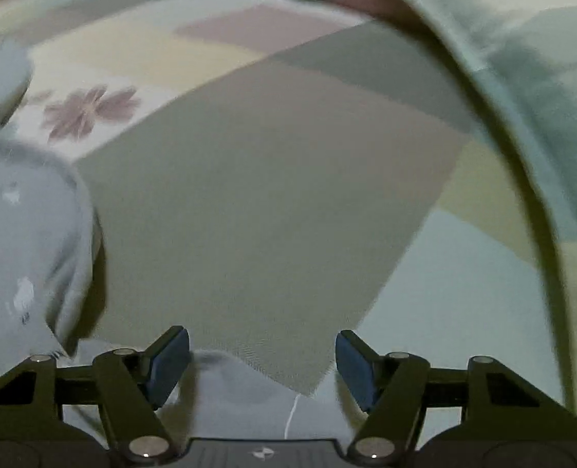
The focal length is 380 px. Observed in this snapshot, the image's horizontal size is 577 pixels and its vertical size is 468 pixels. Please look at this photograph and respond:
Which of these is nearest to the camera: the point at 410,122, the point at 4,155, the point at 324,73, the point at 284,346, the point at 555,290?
the point at 284,346

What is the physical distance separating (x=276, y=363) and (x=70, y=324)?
109mm

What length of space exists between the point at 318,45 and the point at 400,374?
46.5 centimetres

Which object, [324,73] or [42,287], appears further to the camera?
[324,73]

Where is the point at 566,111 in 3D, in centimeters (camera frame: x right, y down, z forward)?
(21.9, -9.7, 22.9)

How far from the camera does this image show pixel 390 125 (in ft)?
1.077

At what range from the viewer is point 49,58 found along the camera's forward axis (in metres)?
0.408

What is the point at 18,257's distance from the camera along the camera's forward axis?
196 mm

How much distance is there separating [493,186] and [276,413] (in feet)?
0.819

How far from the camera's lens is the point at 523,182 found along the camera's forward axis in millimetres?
295

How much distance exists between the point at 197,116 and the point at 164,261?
15.7cm

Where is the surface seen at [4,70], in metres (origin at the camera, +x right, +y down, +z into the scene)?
(-0.388, -0.234, 0.387)

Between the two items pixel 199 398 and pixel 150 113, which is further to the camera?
pixel 150 113

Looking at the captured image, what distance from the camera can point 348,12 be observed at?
1.998 ft

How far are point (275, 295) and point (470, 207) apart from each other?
16.7 cm

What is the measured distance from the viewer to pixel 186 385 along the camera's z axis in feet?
0.523

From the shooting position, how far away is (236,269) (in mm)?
208

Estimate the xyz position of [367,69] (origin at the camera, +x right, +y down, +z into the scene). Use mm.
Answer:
(94, -194, 415)

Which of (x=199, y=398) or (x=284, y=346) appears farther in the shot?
(x=284, y=346)

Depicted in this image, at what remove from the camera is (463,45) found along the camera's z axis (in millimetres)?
377

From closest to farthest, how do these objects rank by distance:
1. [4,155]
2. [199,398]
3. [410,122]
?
[199,398] → [4,155] → [410,122]

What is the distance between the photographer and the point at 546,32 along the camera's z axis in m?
0.266

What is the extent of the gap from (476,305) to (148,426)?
0.665ft
